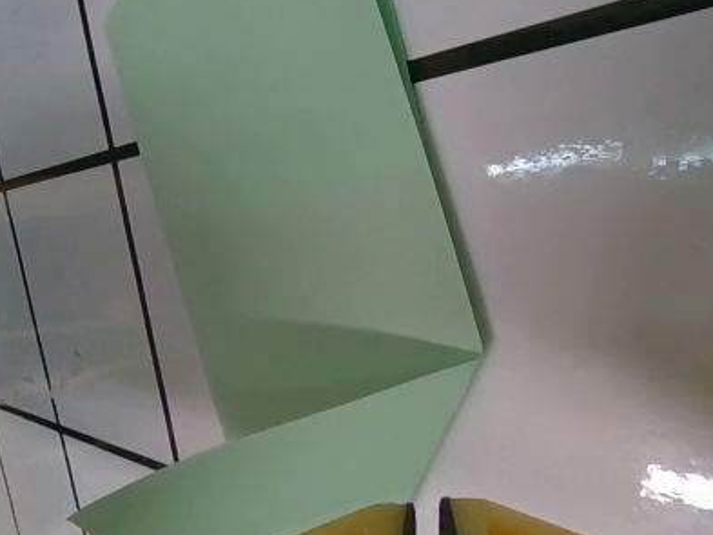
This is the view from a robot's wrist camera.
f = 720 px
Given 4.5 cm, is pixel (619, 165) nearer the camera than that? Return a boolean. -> False
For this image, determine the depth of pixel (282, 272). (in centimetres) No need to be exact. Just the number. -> 17
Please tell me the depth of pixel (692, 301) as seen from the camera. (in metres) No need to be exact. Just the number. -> 0.10
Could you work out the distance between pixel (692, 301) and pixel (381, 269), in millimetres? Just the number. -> 62
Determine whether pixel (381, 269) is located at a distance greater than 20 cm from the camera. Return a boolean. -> False
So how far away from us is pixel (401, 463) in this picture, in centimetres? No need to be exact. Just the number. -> 15
